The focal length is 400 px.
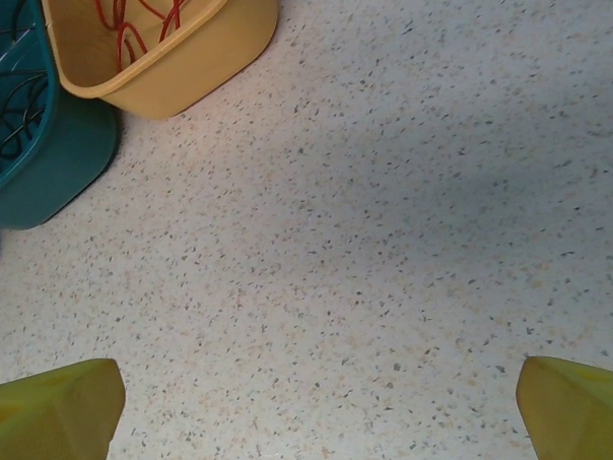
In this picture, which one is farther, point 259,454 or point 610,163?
point 259,454

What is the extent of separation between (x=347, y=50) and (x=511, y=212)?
149 millimetres

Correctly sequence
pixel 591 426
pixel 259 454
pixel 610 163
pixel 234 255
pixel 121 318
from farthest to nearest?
pixel 121 318 > pixel 234 255 > pixel 259 454 > pixel 610 163 > pixel 591 426

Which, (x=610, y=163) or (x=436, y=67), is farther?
(x=436, y=67)

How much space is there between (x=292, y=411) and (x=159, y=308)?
0.12 meters

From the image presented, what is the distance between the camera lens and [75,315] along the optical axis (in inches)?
12.19

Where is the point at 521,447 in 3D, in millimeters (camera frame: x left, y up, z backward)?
(-99, -100, -179)

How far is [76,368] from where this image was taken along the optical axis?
8.5 cm

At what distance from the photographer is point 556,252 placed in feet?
0.63

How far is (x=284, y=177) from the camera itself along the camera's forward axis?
10.32 inches

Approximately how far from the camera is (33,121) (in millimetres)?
378

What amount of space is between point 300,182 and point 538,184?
13.5 centimetres

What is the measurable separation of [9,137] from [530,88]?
1.398 feet

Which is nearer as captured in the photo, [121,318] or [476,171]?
[476,171]

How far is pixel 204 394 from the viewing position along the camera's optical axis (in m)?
0.25

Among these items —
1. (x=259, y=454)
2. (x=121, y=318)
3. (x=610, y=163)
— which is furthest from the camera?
(x=121, y=318)

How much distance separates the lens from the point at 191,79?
0.904 feet

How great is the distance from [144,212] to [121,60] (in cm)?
14.0

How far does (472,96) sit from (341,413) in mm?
191

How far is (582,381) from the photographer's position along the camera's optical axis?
0.245 feet

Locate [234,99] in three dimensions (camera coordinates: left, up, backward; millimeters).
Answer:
(53, 97, -294)

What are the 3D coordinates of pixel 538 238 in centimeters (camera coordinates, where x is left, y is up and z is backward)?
(-11.6, -0.4, -19.5)

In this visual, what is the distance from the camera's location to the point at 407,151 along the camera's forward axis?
232 millimetres
